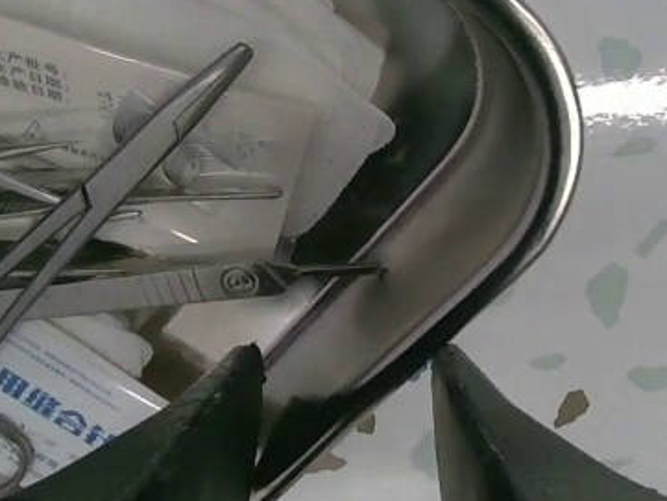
Quick one: depth of the point at [636, 413] (inches)? Format: JSON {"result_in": 7}
Quick one: depth of the point at [224, 32] (inches)? Format: JSON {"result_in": 5}
Quick one: depth of the point at [39, 161] (inches)? Format: JSON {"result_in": 5}
Quick one: depth of the point at [664, 47] (inches)? Format: JSON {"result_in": 5}
Quick one: depth of the point at [141, 176] (inches)? Format: JSON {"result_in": 5}
Quick one: depth of the point at [612, 348] (inches)? Format: JSON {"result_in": 7}
I need to know if the point at [4, 24] is closer than 9 inches to the camera. Format: JSON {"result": true}
